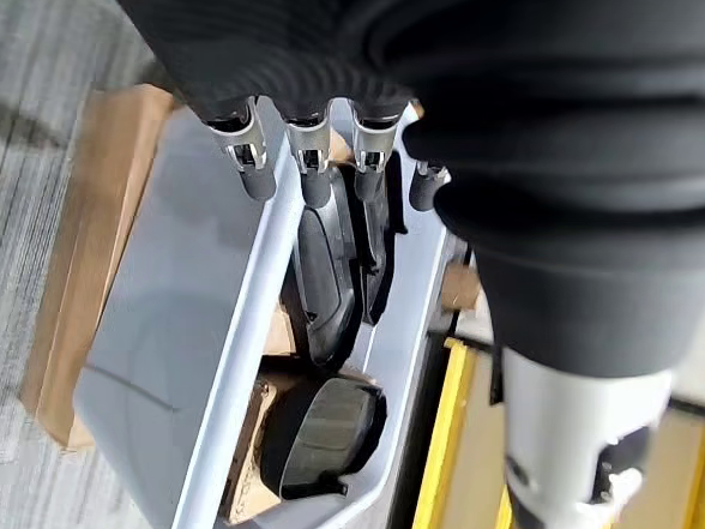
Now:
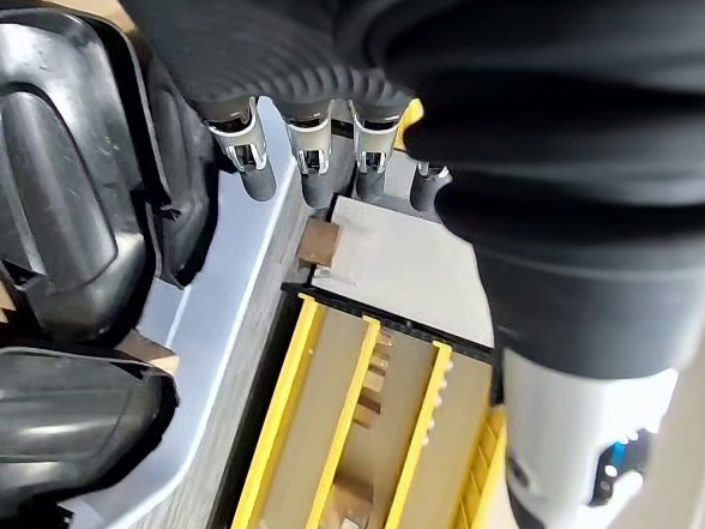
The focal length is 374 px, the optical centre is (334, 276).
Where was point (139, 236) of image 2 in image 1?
[351, 290]
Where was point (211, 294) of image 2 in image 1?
[392, 332]
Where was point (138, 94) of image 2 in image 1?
[360, 199]
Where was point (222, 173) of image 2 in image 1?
[396, 236]
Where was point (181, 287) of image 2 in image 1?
[373, 326]
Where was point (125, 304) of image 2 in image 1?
[341, 339]
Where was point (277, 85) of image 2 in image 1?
on the gripper
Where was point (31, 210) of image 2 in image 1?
[304, 278]
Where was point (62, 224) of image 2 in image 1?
[317, 285]
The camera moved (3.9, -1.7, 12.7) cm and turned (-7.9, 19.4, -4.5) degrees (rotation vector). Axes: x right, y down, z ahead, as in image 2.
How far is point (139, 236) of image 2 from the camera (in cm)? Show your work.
Same point in image 1: (351, 290)
Lens distortion: small
With the camera's turn undone = (351, 290) rotated by (7.9, -19.4, 4.5) degrees = (222, 233)
Shift in x = 222 - 139 = 83 px
Pixels from centre = 222 - 334 = -112 px
Depth = (focal length * move right - pixels from centre * move ahead) / shift = (374 * 3.9 - (-112) * 12.7) / 83 = (1458.6 - (-1422.4)) / 83 = 2881 / 83 = 34.7 cm
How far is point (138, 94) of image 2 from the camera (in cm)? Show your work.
Same point in image 1: (360, 199)
Lens distortion: small
With the camera's turn undone = (360, 199) rotated by (7.9, -19.4, 4.5) degrees = (238, 137)
Shift in x = 238 - 138 = 100 px
Pixels from centre = 238 - 334 = -96 px
Depth = (focal length * move right - pixels from centre * move ahead) / shift = (374 * 3.9 - (-96) * 12.7) / 100 = (1458.6 - (-1219.2)) / 100 = 2677.8 / 100 = 26.8 cm
